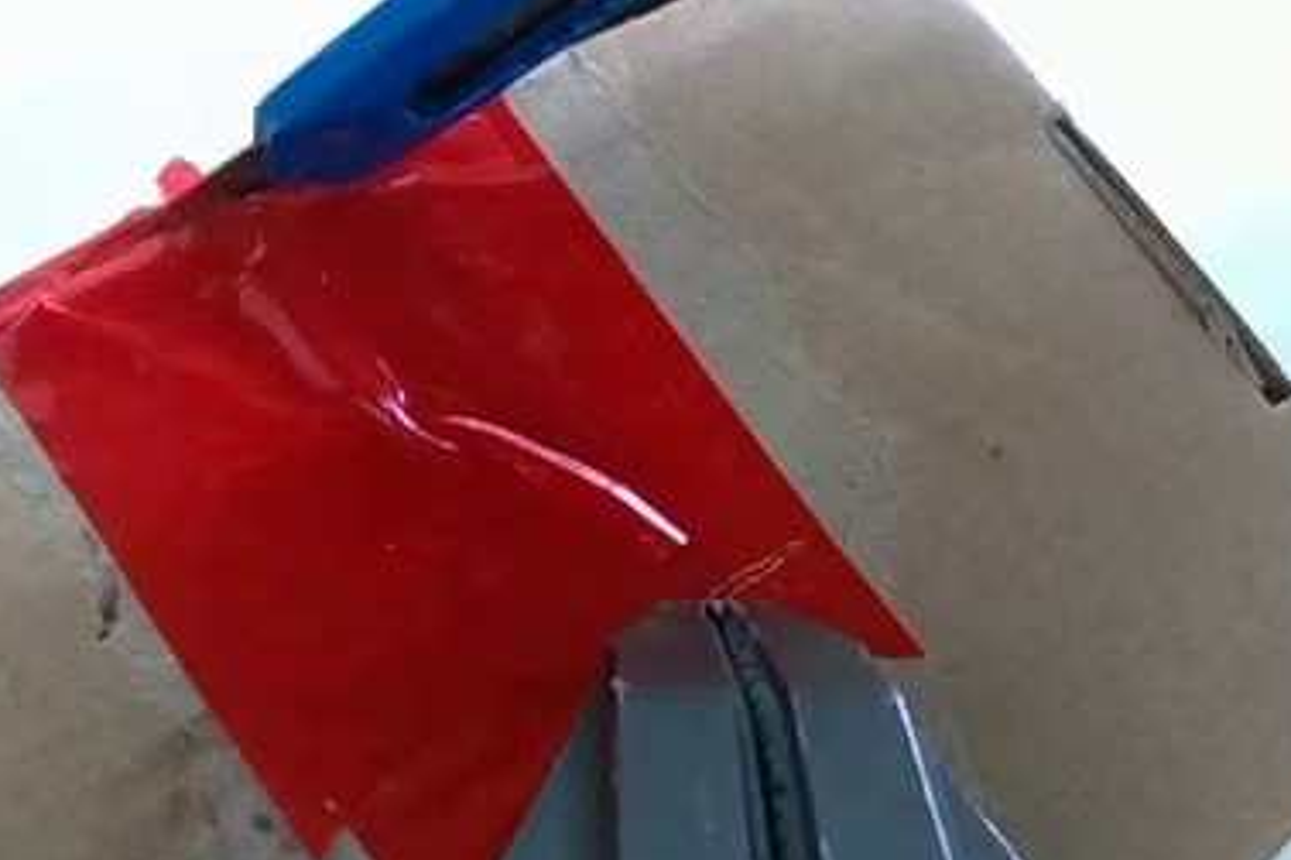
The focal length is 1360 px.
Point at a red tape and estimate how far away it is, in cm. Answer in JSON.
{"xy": [392, 443], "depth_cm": 11.3}
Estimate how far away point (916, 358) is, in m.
0.129
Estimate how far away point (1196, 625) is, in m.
0.123
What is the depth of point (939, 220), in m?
0.134
